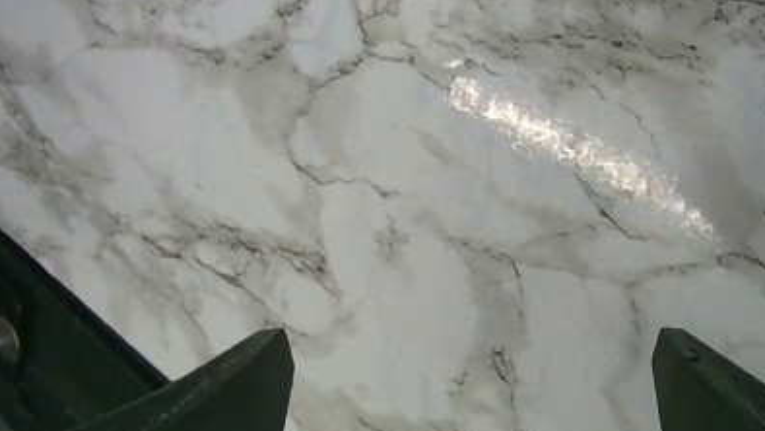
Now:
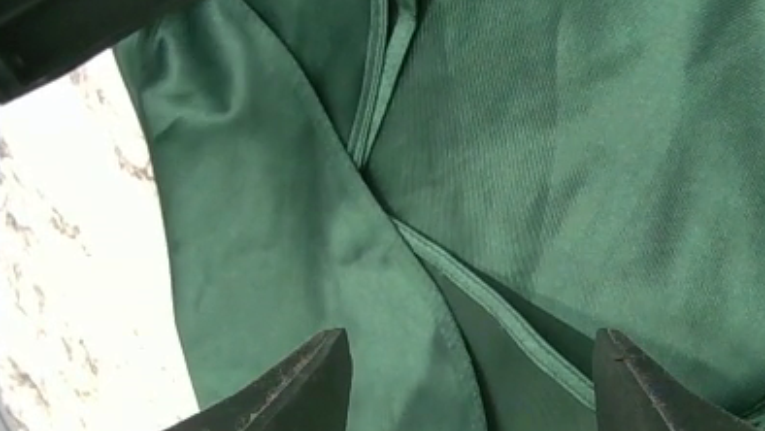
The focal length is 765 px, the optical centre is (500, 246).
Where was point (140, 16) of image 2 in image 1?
out of view
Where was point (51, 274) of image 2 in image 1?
out of view
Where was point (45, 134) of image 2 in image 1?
out of view
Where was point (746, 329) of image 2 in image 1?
out of view
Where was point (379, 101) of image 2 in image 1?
out of view
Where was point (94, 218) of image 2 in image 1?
out of view
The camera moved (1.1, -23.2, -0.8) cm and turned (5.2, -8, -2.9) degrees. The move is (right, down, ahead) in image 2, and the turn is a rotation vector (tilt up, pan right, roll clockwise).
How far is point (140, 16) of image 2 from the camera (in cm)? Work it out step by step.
Same point in image 1: out of view, so can't triangulate
Estimated depth ~ 27.6 cm
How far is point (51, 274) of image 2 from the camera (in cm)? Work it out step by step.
Same point in image 1: out of view, so can't triangulate
Estimated depth ~ 51.9 cm
